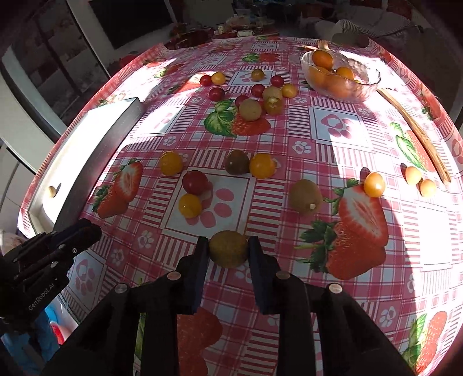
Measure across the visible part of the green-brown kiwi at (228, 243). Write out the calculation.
Actual size: about 2.4 cm
Opposite edges: (228, 230), (228, 268)
Apparent size = 268 - 230 = 38 px
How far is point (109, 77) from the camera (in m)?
1.38
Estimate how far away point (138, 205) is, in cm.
17.0
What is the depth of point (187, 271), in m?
0.08
